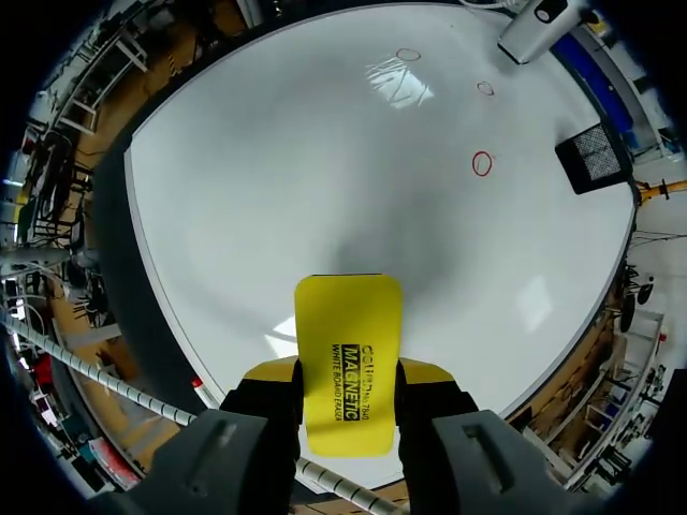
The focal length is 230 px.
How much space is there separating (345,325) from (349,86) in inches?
8.57

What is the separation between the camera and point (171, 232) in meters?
0.17

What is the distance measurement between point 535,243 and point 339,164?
209 millimetres

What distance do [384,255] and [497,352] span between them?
0.15m

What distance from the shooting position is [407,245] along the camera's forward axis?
0.573 feet

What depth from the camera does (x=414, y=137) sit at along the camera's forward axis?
0.573 ft

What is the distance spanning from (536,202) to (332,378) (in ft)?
0.83

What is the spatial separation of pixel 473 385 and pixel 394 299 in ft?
0.56

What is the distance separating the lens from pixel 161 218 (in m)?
0.17

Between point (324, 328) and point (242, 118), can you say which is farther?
point (242, 118)

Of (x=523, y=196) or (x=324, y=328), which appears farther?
(x=523, y=196)

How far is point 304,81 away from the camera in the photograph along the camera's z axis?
175 mm

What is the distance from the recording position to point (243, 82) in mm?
175

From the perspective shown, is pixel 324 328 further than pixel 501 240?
No

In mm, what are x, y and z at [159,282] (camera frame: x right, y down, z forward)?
(-199, 21, 175)

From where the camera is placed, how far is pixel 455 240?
0.17 meters

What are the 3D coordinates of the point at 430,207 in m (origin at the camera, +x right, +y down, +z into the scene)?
(0.068, -0.046, 0.175)

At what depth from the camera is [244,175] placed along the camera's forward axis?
0.574 feet

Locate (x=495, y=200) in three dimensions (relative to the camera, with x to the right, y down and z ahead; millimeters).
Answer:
(137, -59, 175)

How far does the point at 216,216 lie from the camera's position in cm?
17.5

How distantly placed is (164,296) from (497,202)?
343 mm
